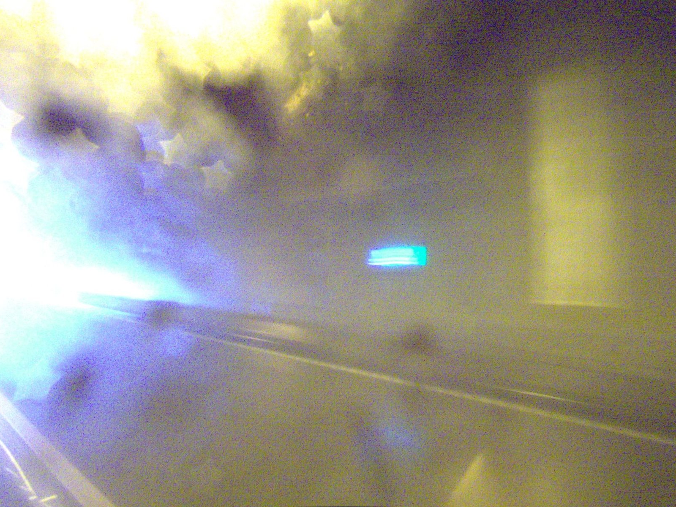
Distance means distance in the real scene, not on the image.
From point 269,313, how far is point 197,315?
338 cm

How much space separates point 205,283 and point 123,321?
7.01 feet

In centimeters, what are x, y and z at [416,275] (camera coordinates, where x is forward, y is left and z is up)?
(694, -130, -35)

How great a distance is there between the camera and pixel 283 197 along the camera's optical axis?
30.2 feet

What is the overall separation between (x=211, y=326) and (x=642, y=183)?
9.81 m

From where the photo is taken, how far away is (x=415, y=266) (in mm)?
7015

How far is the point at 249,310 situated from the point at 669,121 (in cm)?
832

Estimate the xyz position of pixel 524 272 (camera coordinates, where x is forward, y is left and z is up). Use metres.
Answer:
(5.78, -2.58, -0.26)

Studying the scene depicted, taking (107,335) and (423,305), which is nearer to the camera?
(423,305)

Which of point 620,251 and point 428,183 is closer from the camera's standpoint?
point 620,251

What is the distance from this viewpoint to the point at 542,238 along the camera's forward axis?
564 cm

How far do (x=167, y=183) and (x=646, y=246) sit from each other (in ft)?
38.9

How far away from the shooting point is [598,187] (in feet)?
17.0

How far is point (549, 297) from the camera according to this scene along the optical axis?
556 cm

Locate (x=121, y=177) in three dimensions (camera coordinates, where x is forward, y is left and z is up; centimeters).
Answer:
(1463, 740, 255)

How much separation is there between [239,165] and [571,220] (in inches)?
288

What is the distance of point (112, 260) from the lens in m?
16.6

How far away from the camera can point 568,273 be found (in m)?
5.42

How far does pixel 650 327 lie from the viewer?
477 cm

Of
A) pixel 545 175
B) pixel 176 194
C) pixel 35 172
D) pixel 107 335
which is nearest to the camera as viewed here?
pixel 545 175

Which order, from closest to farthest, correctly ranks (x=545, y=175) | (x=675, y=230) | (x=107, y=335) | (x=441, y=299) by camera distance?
(x=675, y=230) → (x=545, y=175) → (x=441, y=299) → (x=107, y=335)

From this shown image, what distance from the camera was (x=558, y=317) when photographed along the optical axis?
214 inches

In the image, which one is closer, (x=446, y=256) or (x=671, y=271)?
(x=671, y=271)
